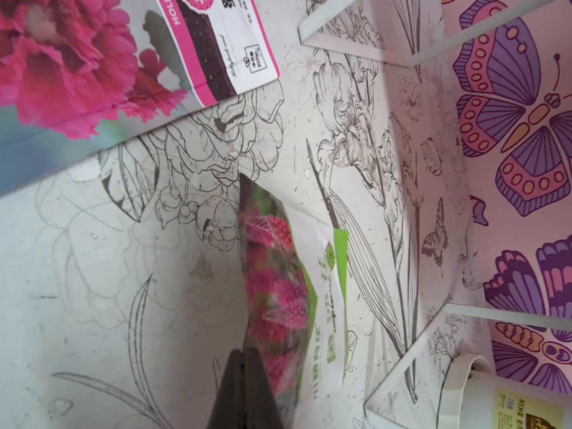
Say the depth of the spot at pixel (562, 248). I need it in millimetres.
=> 469 mm
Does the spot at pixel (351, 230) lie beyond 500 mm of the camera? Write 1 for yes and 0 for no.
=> 0
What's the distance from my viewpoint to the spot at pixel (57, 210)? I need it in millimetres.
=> 96 mm
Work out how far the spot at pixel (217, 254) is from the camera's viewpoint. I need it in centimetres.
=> 14.8 cm
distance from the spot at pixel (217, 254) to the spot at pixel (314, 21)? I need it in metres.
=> 0.167 m
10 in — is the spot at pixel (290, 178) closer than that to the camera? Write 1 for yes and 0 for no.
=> 1
